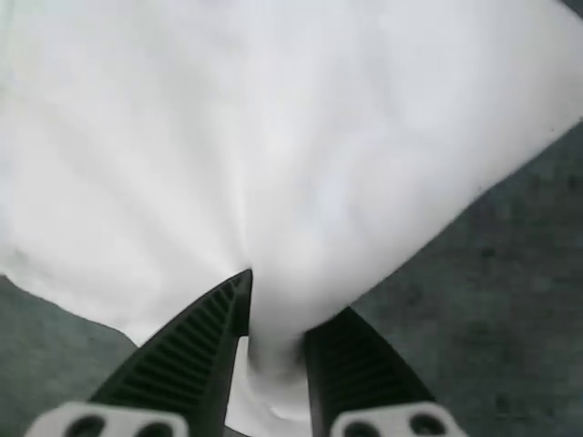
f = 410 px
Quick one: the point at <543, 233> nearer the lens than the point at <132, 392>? Nope.
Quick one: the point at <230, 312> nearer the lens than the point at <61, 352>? Yep.
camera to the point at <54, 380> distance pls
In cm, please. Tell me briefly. Maybe 20.4 cm.
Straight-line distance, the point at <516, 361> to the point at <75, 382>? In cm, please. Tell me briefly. Just about 21.2 cm.
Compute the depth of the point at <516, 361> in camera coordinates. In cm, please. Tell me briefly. Somewhere near 18.8 cm.
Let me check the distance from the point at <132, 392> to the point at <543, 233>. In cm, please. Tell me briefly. Close to 15.0 cm.
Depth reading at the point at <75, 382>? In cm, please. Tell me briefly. Roughly 20.5 cm from the viewpoint.
